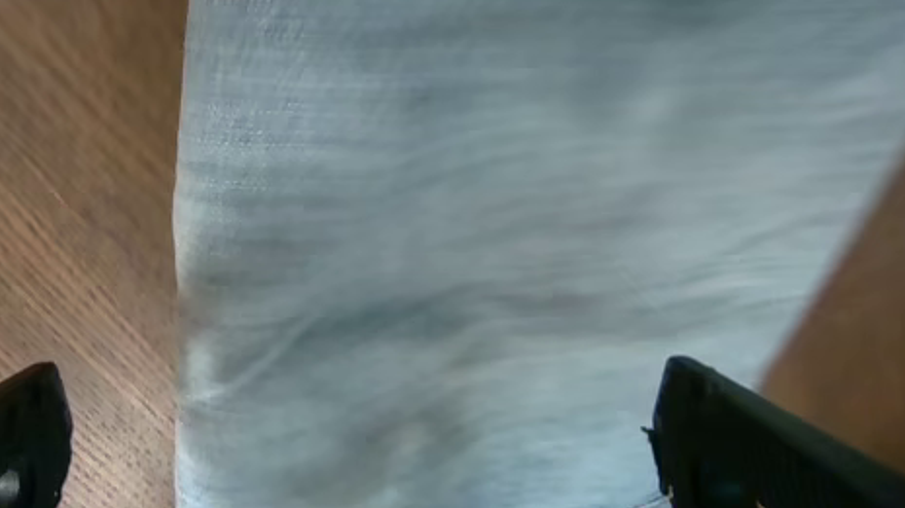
### Am I, at my fingertips, closer than 9 in to the denim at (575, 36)? Answer yes or no.
yes

